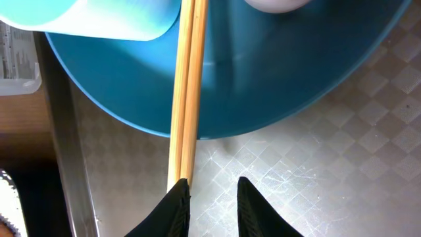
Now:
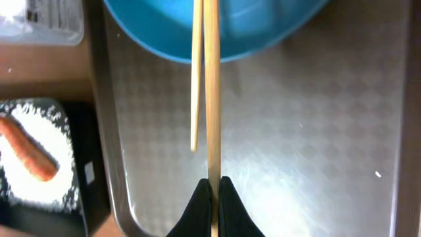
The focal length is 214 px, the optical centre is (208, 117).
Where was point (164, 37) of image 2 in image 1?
[137, 96]
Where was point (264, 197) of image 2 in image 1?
out of view
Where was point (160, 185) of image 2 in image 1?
out of view
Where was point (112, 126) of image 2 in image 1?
[81, 189]
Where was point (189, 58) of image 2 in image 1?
[169, 131]
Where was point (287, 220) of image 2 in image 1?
out of view
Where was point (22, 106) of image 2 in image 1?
out of view
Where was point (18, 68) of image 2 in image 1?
out of view
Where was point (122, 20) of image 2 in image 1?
[80, 77]
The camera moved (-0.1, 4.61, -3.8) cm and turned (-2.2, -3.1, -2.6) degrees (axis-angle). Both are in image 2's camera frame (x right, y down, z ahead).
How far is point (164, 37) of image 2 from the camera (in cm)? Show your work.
In image 1: (137, 96)
Lens distortion: small
Without the rotation = (137, 96) rotated by (2.2, 3.1, 2.6) degrees = (151, 85)
Shift in y = 85 - 37 = 48 px
Pixels from centre = 85 - 117 = -32 px
Depth = (focal length × move down - pixels from centre × move ahead) / shift = (214 × 4.61 - (-32) × (-3.8)) / 48 = (986.54 - 121.6) / 48 = 864.94 / 48 = 18.0 cm
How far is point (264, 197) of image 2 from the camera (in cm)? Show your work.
In image 1: out of view, so can't triangulate
Depth ≈ 20.8 cm
